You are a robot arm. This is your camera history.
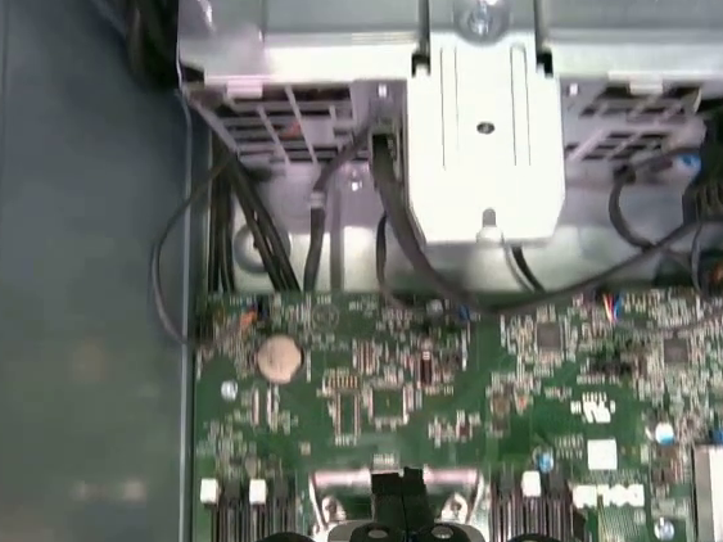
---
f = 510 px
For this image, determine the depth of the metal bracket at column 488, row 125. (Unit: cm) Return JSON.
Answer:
{"result_cm": 15.9}
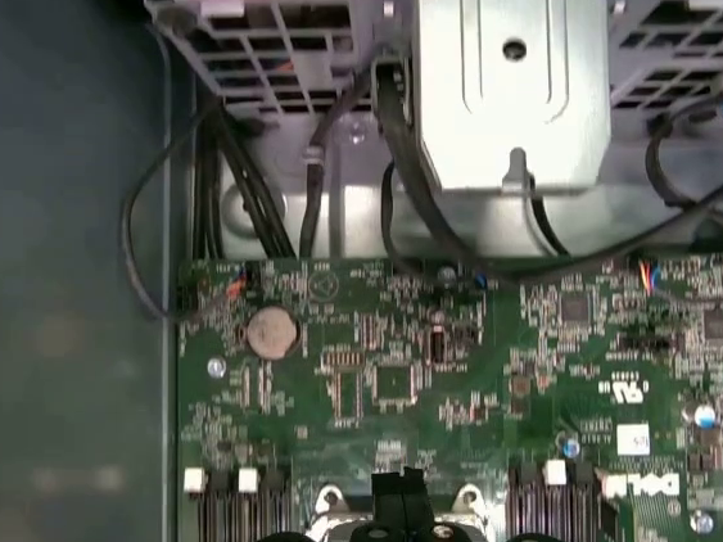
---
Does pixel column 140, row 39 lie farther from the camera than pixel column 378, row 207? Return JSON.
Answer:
{"result": false}
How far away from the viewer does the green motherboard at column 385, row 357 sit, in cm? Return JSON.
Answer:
{"result_cm": 20.6}
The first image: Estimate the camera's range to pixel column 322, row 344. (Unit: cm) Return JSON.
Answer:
{"result_cm": 23.3}
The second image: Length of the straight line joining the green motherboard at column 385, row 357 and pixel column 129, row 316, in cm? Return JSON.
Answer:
{"result_cm": 9.7}
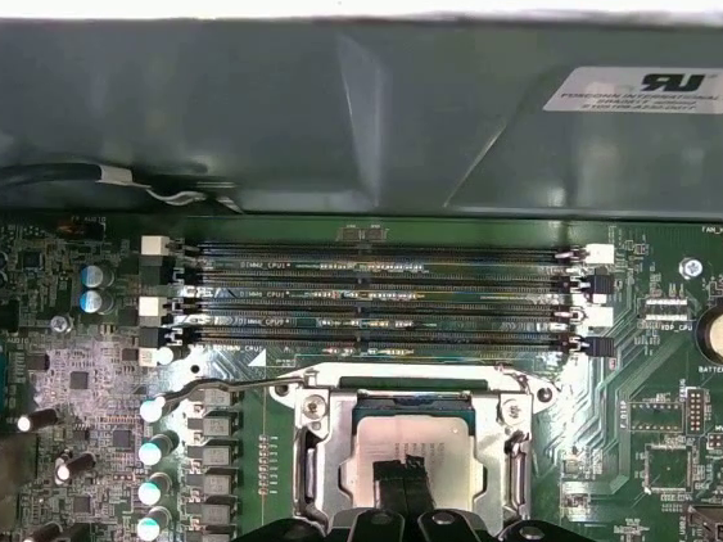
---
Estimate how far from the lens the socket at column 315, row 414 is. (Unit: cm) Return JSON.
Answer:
{"result_cm": 17.8}
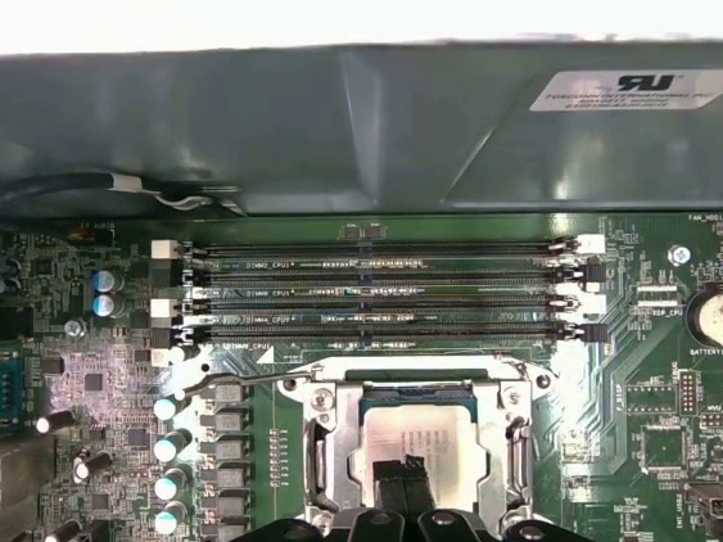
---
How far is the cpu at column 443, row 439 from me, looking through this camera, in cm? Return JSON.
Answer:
{"result_cm": 18.0}
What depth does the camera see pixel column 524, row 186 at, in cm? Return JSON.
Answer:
{"result_cm": 15.5}
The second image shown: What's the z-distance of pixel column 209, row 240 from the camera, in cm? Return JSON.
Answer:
{"result_cm": 22.5}
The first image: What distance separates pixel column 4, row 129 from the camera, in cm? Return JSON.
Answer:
{"result_cm": 12.5}
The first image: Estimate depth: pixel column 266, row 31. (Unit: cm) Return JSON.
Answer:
{"result_cm": 16.3}
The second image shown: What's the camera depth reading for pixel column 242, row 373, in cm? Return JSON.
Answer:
{"result_cm": 20.8}
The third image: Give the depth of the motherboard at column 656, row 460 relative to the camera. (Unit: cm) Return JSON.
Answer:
{"result_cm": 17.8}
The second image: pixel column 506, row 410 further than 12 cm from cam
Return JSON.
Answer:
{"result": true}
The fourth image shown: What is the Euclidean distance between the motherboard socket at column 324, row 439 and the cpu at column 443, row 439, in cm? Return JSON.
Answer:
{"result_cm": 4.3}
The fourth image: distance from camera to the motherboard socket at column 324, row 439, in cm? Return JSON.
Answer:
{"result_cm": 18.3}
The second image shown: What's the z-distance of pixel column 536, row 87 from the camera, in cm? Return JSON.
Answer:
{"result_cm": 12.9}
